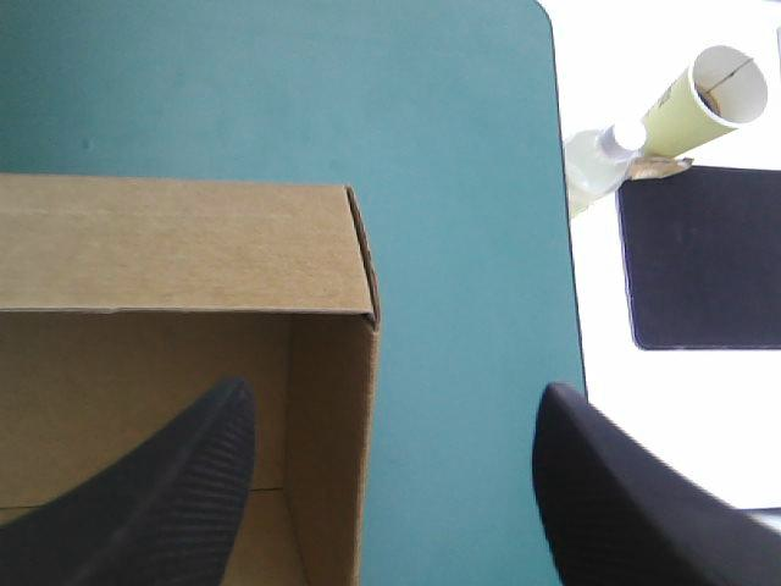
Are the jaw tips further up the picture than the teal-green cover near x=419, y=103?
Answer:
No.
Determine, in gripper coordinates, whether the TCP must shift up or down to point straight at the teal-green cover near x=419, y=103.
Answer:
Go up.
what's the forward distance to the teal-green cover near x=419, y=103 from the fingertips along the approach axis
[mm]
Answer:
Roughly 331 mm ahead of the tips.
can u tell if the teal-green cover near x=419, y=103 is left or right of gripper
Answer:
Confirmed: right.
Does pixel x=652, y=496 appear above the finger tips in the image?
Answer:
No.
